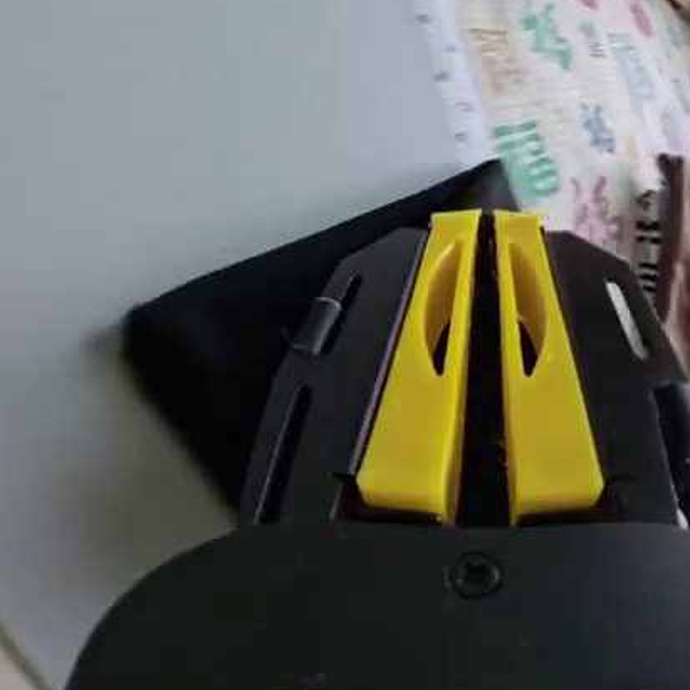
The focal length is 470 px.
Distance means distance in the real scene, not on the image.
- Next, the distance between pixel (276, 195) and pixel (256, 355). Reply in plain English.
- Estimated: 113 mm.
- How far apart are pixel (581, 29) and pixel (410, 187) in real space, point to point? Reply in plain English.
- The distance is about 488 mm.
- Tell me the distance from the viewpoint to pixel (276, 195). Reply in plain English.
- Roughly 333 mm.
